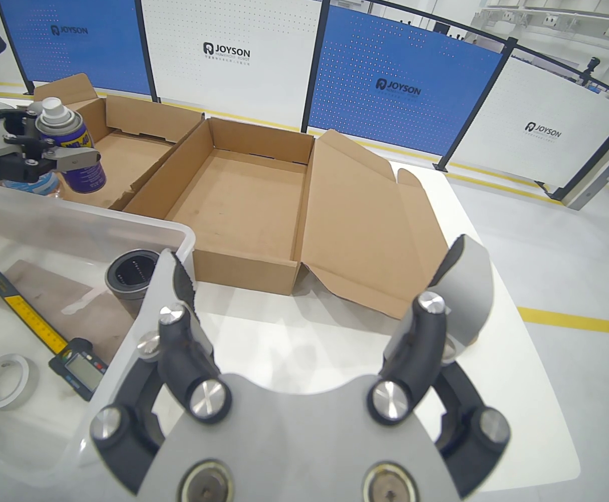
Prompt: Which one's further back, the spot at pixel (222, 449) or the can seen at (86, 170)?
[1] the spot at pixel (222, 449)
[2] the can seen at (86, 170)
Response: 2

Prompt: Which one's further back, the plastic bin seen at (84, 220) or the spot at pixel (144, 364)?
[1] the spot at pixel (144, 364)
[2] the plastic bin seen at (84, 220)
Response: 2

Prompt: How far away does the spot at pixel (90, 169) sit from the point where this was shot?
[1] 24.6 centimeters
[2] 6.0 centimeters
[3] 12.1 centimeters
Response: 1

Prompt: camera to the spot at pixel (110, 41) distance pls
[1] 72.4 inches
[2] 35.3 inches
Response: 1

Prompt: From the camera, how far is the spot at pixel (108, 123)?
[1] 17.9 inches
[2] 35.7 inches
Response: 1

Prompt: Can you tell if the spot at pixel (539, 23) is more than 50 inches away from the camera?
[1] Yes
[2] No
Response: 1

